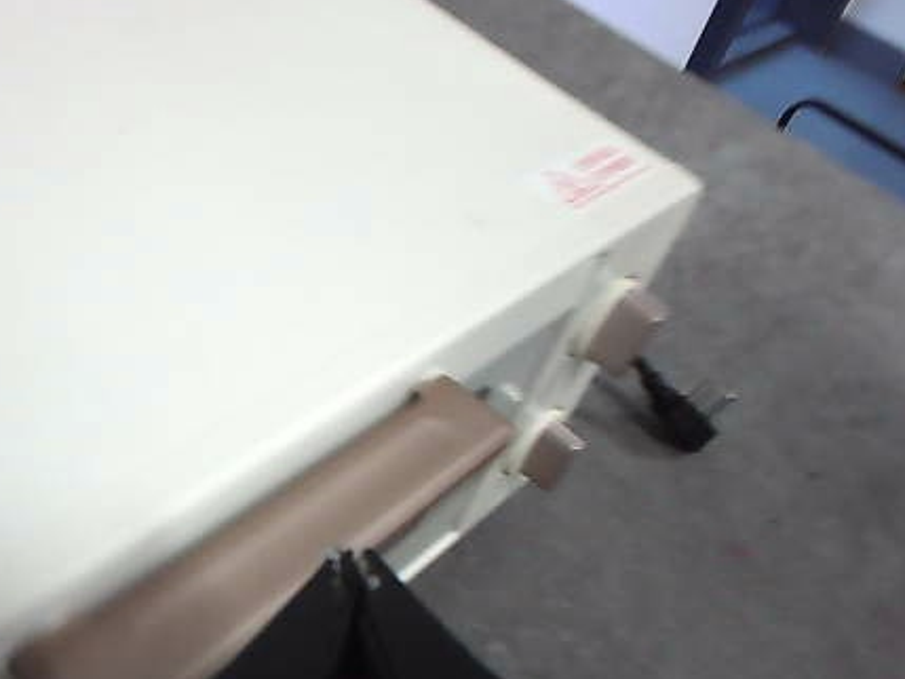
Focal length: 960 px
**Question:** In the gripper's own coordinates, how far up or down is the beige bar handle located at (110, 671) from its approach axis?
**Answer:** 5.0 centimeters down

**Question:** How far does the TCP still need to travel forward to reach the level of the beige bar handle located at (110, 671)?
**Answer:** Approx. 5.6 centimeters

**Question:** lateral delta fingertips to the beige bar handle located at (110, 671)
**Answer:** 5.0 centimeters left

